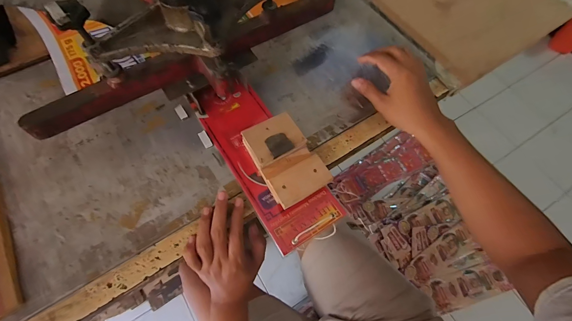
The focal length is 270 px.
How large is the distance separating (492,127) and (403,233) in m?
0.997

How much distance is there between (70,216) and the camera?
37.4 centimetres

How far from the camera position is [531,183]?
5.171 ft

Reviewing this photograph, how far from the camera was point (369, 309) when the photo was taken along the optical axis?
0.503 metres

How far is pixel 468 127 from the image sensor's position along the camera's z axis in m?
1.692

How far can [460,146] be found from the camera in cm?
38.9

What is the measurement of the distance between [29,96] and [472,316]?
63.34 inches

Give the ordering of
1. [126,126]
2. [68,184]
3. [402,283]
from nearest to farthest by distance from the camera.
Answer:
[68,184]
[126,126]
[402,283]

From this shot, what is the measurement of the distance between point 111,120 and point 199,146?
0.512 feet

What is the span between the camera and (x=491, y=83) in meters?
1.693

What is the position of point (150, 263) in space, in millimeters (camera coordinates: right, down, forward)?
(-177, 135, 357)

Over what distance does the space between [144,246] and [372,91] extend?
0.398 meters

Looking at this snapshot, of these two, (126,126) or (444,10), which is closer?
(126,126)

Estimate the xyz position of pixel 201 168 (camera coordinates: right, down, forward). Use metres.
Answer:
(-0.127, 0.011, 0.410)

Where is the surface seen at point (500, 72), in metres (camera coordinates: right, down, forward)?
(1.357, -0.554, 1.722)

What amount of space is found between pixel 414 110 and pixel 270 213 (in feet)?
0.839

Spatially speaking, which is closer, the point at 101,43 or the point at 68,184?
the point at 101,43

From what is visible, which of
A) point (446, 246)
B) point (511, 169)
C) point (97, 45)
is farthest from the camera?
point (511, 169)

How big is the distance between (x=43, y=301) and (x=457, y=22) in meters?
0.819

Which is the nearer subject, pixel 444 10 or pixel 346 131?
pixel 346 131

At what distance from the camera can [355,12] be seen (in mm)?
558

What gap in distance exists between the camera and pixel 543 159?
1.496 metres

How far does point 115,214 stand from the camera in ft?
1.241
